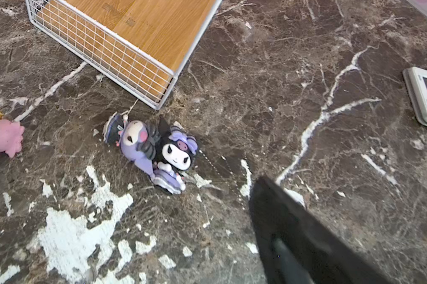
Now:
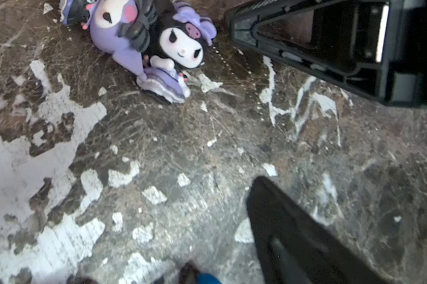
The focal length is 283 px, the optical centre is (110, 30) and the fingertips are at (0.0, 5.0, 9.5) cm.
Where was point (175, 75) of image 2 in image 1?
[174, 174]
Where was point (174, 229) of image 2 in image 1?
out of view
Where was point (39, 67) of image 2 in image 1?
[91, 170]
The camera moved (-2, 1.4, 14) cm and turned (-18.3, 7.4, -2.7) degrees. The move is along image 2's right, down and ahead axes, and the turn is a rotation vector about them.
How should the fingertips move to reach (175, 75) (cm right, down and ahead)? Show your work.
Same point in image 1: (174, 174)
Lens distortion: small
Corrected for the turn = (174, 174) rotated by (18.3, -7.4, 2.7) degrees = (128, 73)
Parallax in x = 128 − 175 = -47 px
Pixels from centre = 128 − 110 = 18 px
Depth = (focal length × move right − pixels from centre × move ahead) / parallax = (283 × (-2) − 18 × 14) / (-47) = (-566 − 252) / (-47) = -818 / (-47) = 17.4 cm
Right of the camera ≈ 4.0 cm
Down from the camera ≈ 2.6 cm
From the fingertips = (right, down, depth) − fingertips = (4.0, 2.6, 17.4) − (0.0, 5.0, 9.5) = (4.0, -2.4, 7.9) cm
Between the fingers? no
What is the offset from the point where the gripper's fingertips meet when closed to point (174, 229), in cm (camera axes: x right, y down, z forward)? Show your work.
Same point in image 1: out of view, so can't triangulate
Estimated depth ≈ 16.9 cm
Right of the camera ≈ 3.8 cm
Down from the camera ≈ 11.1 cm
From the fingertips = (right, down, depth) − fingertips = (3.8, 11.1, 16.9) − (0.0, 5.0, 9.5) = (3.8, 6.1, 7.4) cm
Between the fingers? no
